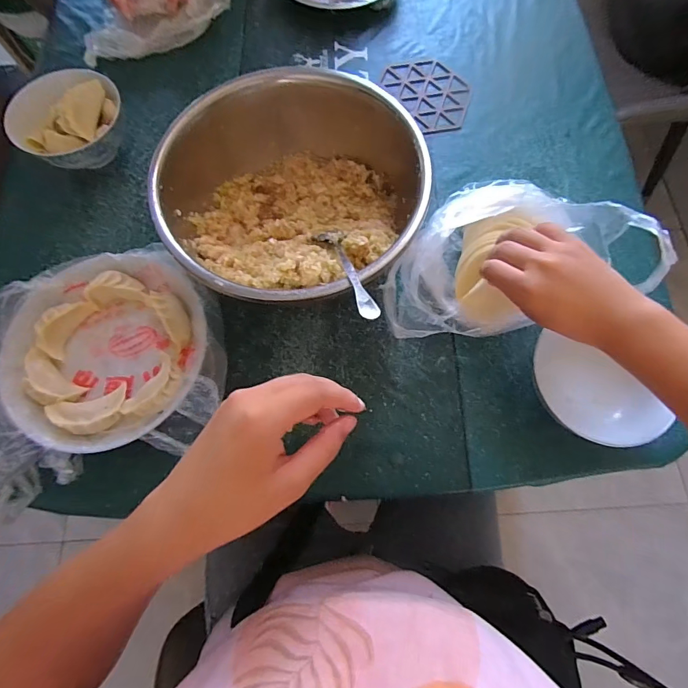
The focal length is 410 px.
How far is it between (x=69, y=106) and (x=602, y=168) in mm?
641

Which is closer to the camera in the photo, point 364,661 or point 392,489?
point 364,661

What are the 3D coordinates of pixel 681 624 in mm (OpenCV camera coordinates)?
(792, 655, 970)

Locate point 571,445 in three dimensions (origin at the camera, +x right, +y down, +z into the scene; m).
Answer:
(0.218, 0.096, 0.389)

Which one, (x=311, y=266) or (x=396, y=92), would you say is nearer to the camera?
(x=311, y=266)

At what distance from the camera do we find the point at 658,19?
2.861ft

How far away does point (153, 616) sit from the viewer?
861mm

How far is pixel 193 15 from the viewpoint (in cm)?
55.4

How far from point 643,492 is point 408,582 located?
0.91 meters

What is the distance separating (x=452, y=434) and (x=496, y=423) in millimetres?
45

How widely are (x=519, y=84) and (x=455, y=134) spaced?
0.12m

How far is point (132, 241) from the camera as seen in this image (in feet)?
1.61

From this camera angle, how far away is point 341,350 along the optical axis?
1.426 feet

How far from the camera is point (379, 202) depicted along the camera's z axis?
45.0 centimetres

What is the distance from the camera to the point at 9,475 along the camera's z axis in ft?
1.19

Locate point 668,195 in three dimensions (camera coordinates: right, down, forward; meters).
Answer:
(1.052, -0.483, 1.260)

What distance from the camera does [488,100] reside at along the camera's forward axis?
51.7 cm

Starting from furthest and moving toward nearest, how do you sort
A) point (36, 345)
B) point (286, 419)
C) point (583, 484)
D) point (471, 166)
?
point (583, 484)
point (471, 166)
point (36, 345)
point (286, 419)

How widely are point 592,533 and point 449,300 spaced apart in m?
0.97

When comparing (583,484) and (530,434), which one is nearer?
(530,434)

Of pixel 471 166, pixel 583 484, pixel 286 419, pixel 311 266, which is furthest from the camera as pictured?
pixel 583 484

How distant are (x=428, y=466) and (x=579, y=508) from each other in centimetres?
88.7

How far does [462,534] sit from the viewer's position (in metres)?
0.60
